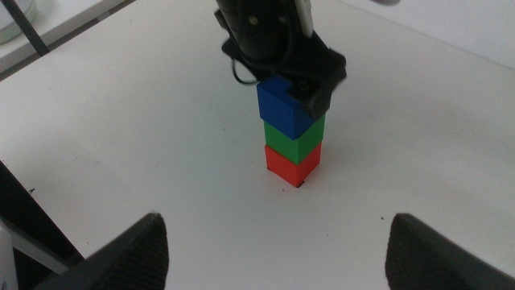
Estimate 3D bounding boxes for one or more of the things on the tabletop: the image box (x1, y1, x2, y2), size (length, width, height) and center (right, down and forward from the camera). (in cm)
red cube: [265, 143, 321, 188]; [6.9, 3.7, 4.8]; [4.7, 2.9, 45.7] cm

